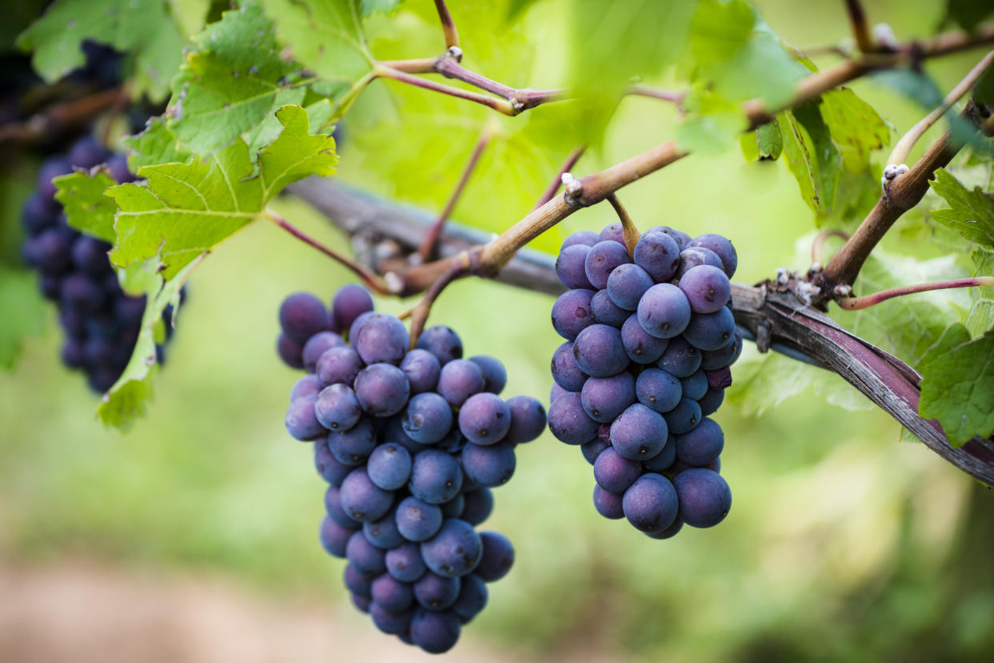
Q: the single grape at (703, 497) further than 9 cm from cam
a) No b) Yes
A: b
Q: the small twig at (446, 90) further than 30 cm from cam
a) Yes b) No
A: b
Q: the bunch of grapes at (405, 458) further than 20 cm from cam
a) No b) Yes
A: b
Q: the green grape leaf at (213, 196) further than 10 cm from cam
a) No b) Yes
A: b
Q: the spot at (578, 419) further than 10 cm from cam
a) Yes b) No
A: a
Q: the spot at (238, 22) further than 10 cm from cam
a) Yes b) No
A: a
